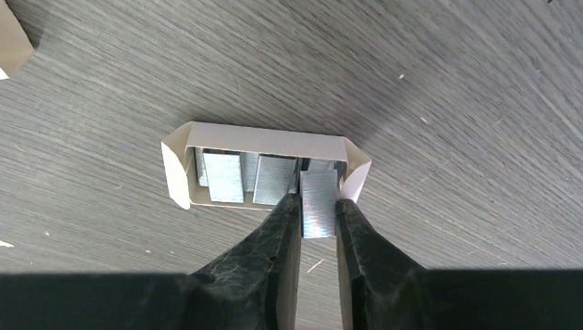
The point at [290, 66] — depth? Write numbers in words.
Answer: one hundred twenty-two millimetres
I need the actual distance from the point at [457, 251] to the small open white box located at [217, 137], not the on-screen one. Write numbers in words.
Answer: one hundred forty-two millimetres
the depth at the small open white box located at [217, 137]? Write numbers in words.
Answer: one hundred thirty-four millimetres
